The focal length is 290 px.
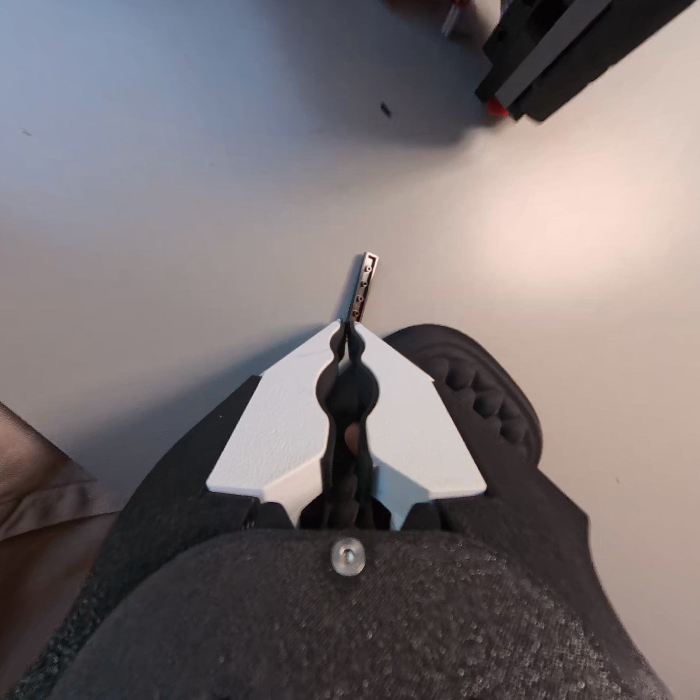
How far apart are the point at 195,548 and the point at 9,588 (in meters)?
0.19

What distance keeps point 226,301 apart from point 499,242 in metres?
0.15

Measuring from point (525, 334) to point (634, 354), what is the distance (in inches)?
2.99

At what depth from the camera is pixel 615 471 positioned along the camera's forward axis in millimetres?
198

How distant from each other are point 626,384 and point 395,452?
0.662ft

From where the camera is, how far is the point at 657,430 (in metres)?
0.20

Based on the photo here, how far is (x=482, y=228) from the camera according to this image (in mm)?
161

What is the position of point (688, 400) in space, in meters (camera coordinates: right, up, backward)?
(0.224, -0.033, -0.194)

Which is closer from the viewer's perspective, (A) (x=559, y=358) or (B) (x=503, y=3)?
(B) (x=503, y=3)

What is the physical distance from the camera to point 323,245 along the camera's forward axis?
6.06 inches

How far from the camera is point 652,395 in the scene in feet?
0.63

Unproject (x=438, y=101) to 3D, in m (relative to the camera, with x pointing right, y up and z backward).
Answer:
(0.044, 0.124, -0.147)

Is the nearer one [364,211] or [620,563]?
[364,211]

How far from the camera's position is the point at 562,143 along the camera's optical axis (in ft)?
0.51

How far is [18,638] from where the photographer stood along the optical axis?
15.2 cm

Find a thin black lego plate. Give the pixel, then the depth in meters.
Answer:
[363,288], 0.158 meters

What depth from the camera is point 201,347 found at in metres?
0.16

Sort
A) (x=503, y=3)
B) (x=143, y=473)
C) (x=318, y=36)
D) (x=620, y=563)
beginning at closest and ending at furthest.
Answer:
(x=503, y=3) < (x=318, y=36) < (x=143, y=473) < (x=620, y=563)
